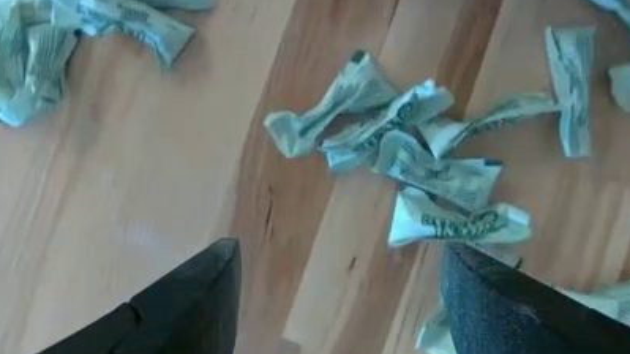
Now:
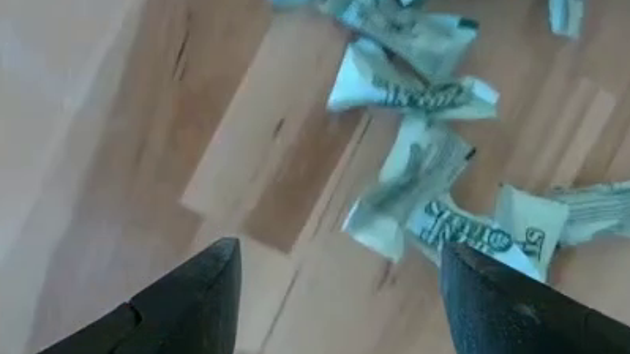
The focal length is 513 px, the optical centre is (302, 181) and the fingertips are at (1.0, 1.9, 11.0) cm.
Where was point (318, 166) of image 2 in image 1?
[389, 294]
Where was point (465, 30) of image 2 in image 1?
[491, 168]
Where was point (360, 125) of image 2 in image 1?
[418, 255]
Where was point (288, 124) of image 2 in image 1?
[359, 262]
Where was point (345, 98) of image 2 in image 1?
[401, 236]
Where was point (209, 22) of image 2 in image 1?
[286, 194]
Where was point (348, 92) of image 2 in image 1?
[403, 230]
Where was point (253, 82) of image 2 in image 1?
[326, 233]
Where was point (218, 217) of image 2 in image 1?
[313, 345]
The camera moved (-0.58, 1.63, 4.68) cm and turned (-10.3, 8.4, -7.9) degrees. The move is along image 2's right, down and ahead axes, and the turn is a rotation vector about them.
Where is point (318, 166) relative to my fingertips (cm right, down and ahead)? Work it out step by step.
Same point in image 1: (389, 294)
Lens distortion: small
Corrected for the turn = (389, 294) rotated by (10.3, -8.4, 7.9) degrees = (302, 205)
Parallax in y = 205 - 166 = 39 px
Pixels from centre = 205 - 181 = 24 px
Depth = (focal length * move down - pixels from centre * move ahead) / parallax = (513 * 1.63 - 24 * 4.68) / 39 = (836.19 - 112.32) / 39 = 723.87 / 39 = 18.6 cm
Right of the camera = (x - centre x) * depth / focal length = (318 - 302) * 18.6 / 513 = 0.6 cm
Down from the camera = (y - centre y) * depth / focal length = (166 - 181) * 18.6 / 513 = -0.5 cm
Offset = (right, down, depth) - fingertips = (0.6, -0.5, 18.6) - (1.0, 1.9, 11.0) = (-0.4, -2.4, 7.6) cm
Would the fingertips close on that exact spot? no
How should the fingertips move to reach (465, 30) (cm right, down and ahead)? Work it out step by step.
Same point in image 1: (491, 168)
Lens distortion: small
Corrected for the turn = (491, 168) rotated by (10.3, -8.4, 7.9) degrees = (418, 98)
Parallax in y = 98 - 30 = 68 px
Pixels from centre = 98 - 181 = -83 px
Depth = (focal length * move down - pixels from centre * move ahead) / parallax = (513 * 1.63 - (-83) * 4.68) / 68 = (836.19 - (-388.44)) / 68 = 1224.63 / 68 = 18.0 cm
Right of the camera = (x - centre x) * depth / focal length = (465 - 302) * 18.0 / 513 = 5.7 cm
Down from the camera = (y - centre y) * depth / focal length = (30 - 181) * 18.0 / 513 = -5.3 cm
Offset = (right, down, depth) - fingertips = (5.7, -5.3, 18.0) - (1.0, 1.9, 11.0) = (4.7, -7.2, 7.0) cm
Would the fingertips close on that exact spot? no
